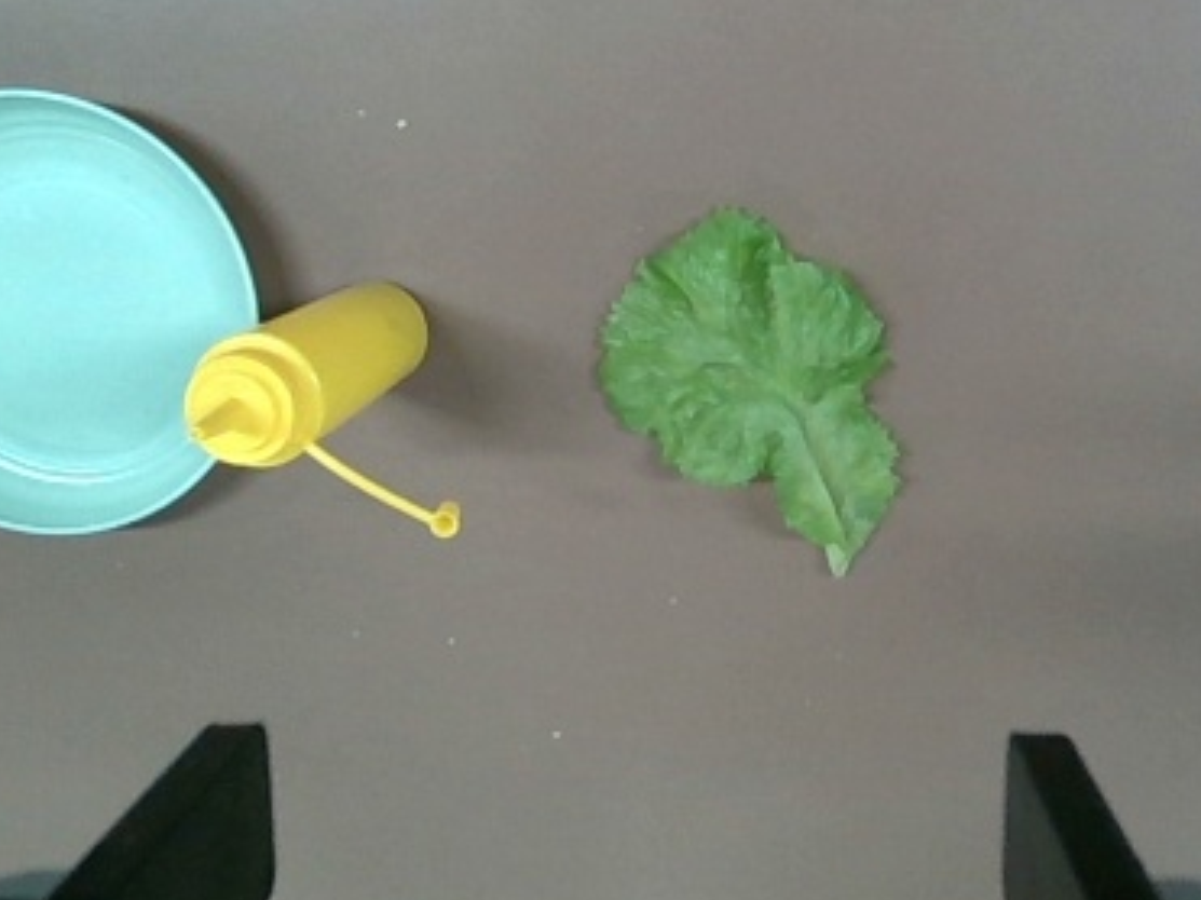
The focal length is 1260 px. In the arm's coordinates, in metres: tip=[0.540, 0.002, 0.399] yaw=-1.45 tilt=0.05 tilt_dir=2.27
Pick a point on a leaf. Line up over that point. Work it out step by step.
Leaf: pixel (742, 351)
Spot straight below the gripper: (735, 318)
Gap right in the picture ~ 0.002 m
Gap up in the picture ~ -0.014 m
Picture right, in the arm's axes = (cos(yaw), sin(yaw)) = (cos(-1.45), sin(-1.45)) = (0.121, -0.993)
Picture up, in the arm's axes = (-sin(yaw), cos(yaw)) = (0.993, 0.121)
Move = gap right * picture right + gap up * picture up = 0.002 * (0.121, -0.993) + (-0.014) * (0.993, 0.121) = (-0.014, -0.004) m
Goal = tip + move = (0.540, 0.002) + (-0.014, -0.004) = (0.526, -0.002) m
Length of the move = sqrt((-0.014)**2 + (-0.004)**2) = 0.015 m
Lined up to begin with (within 0.02 m)? 0.015 < 0.02, so yes
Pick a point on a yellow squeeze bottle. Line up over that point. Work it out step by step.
Yellow squeeze bottle: pixel (289, 380)
Spot straight below the gripper: (735, 318)
Gap right in the picture ~ -0.145 m
Gap up in the picture ~ 0.001 m
Picture right, in the arm's axes = (cos(yaw), sin(yaw)) = (cos(-1.45), sin(-1.45)) = (0.121, -0.993)
Picture up, in the arm's axes = (-sin(yaw), cos(yaw)) = (0.993, 0.121)
Move = gap right * picture right + gap up * picture up = -0.145 * (0.121, -0.993) + 0.001 * (0.993, 0.121) = (-0.017, 0.144) m
Goal = tip + move = (0.540, 0.002) + (-0.017, 0.144) = (0.523, 0.146) m
Length of the move = sqrt((-0.017)**2 + 0.144**2) = 0.145 m
Lined up to begin with (within 0.02 m)? 0.145 >= 0.02, so no
